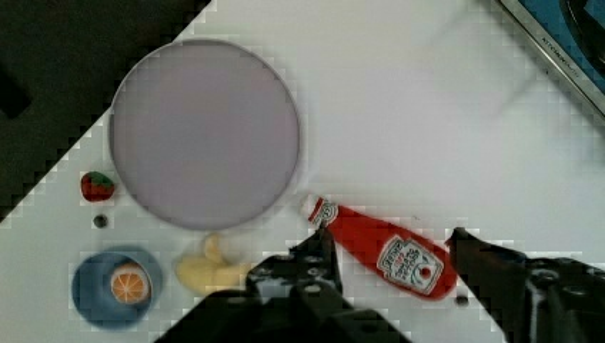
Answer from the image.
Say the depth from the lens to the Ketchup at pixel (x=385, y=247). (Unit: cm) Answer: Close to 56.1 centimetres.
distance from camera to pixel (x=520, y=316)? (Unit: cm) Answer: Its depth is about 12.9 centimetres.
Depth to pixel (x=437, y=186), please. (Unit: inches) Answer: Somewhere near 23.5 inches.
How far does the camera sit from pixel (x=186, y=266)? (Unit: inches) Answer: It's roughly 22.5 inches from the lens.
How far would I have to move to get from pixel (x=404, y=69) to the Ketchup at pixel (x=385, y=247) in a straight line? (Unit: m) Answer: It comes to 0.242 metres.
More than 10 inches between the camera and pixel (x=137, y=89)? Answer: yep
